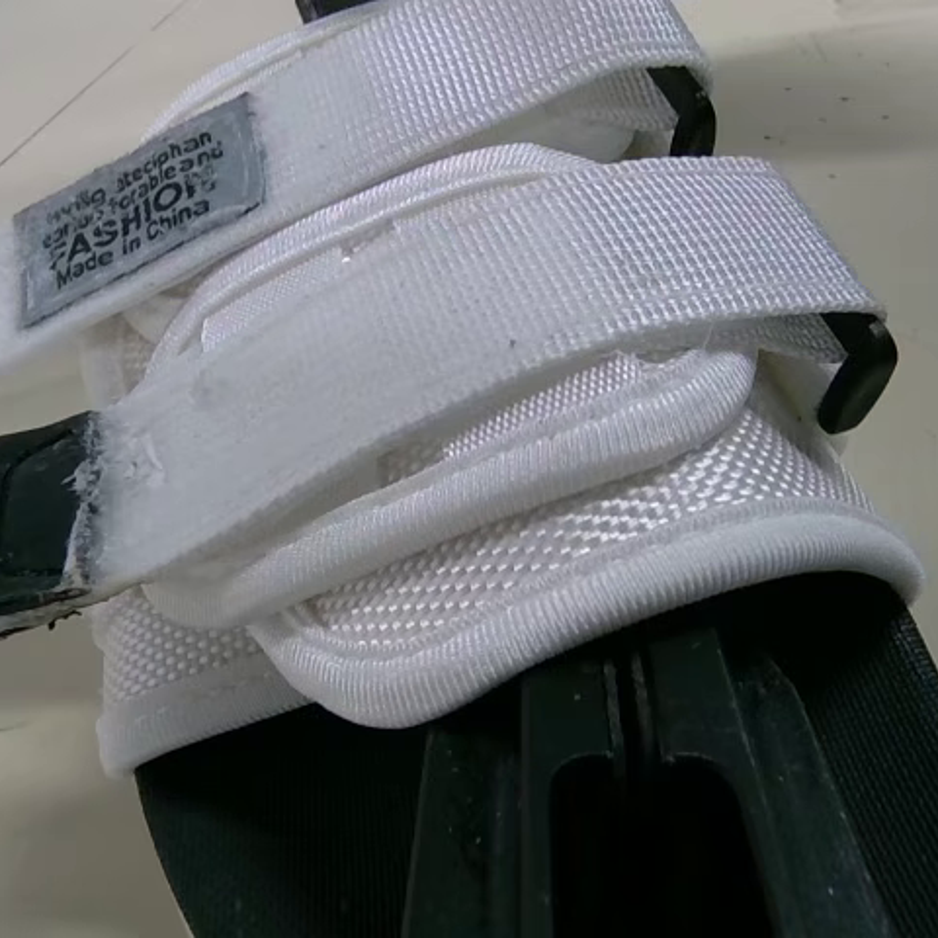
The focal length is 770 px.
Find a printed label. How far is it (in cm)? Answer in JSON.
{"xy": [194, 176], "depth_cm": 8.8}
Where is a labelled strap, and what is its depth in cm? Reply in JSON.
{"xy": [425, 79], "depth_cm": 8.6}
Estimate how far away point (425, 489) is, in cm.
6.3
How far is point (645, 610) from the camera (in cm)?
6.1
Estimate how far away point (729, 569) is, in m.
0.06
